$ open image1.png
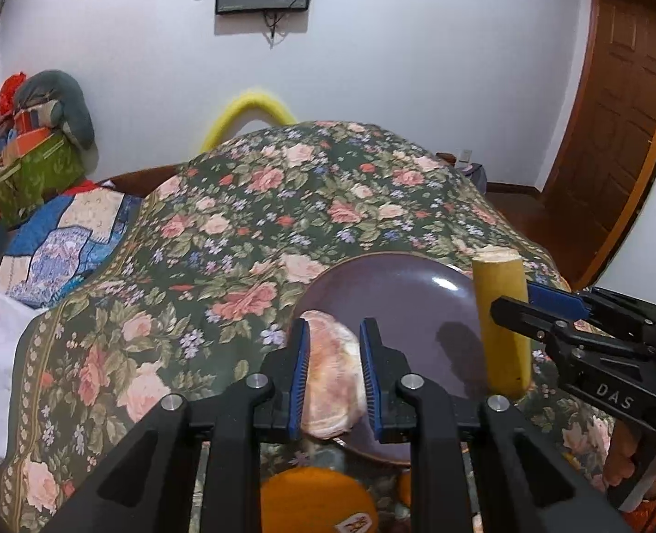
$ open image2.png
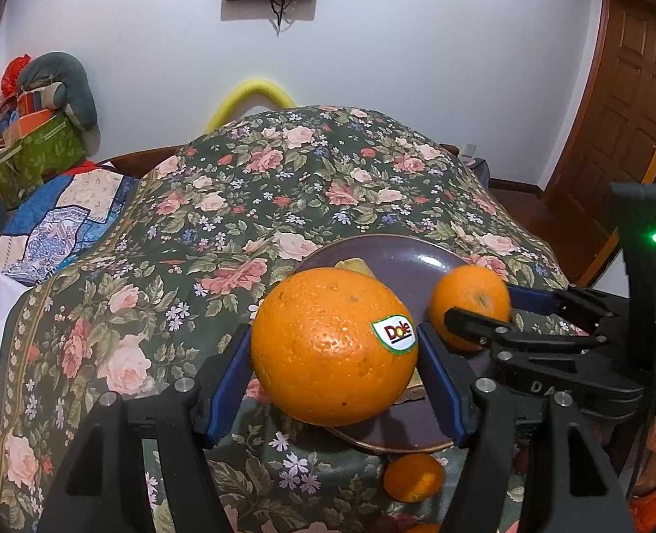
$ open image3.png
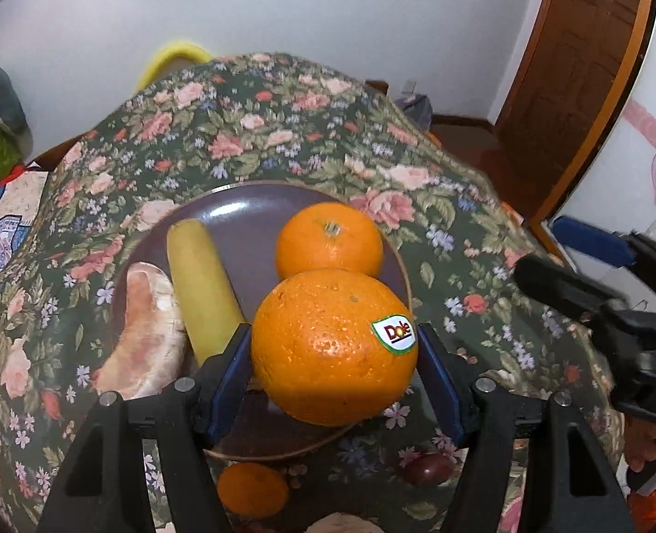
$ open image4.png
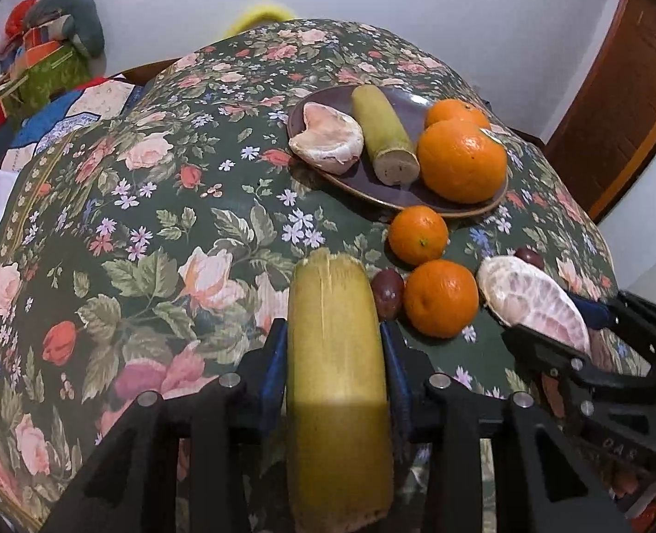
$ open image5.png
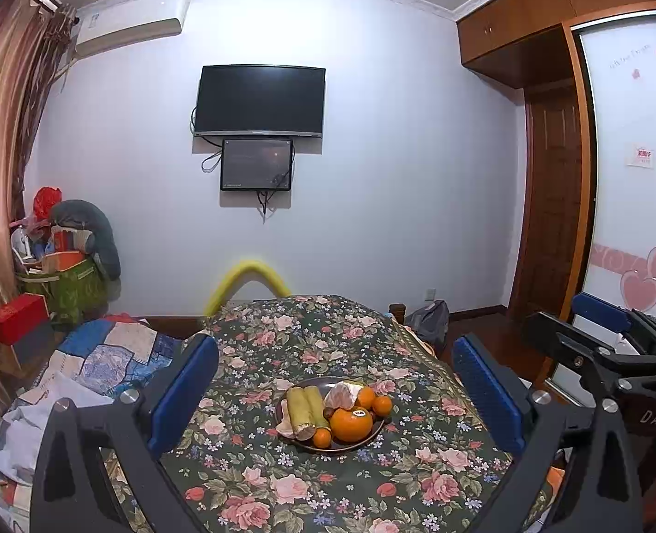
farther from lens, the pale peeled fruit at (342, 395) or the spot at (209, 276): the spot at (209, 276)
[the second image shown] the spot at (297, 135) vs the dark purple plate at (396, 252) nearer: the dark purple plate at (396, 252)
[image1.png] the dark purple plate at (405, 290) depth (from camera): 26 cm
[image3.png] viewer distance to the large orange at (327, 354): 8 cm
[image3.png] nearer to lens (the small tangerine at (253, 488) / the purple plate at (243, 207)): the small tangerine
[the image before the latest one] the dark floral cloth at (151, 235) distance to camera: 14 cm
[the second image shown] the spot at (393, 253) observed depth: 26 cm
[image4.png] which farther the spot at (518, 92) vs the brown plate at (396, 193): the spot at (518, 92)
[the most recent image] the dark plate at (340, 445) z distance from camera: 39 cm
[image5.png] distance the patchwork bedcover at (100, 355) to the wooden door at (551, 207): 278 cm
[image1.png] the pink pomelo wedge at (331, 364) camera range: 19 cm
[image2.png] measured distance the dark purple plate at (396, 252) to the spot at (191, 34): 133 cm
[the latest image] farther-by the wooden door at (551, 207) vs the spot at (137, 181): 28 cm
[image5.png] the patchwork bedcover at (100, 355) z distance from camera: 73 cm
